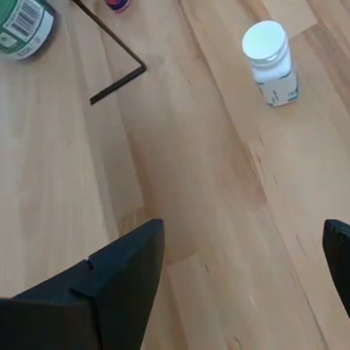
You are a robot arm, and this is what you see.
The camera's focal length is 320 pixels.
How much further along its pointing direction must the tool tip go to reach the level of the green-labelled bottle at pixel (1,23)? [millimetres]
About 193 mm

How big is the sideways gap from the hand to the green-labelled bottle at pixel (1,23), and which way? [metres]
Left by 0.192 m

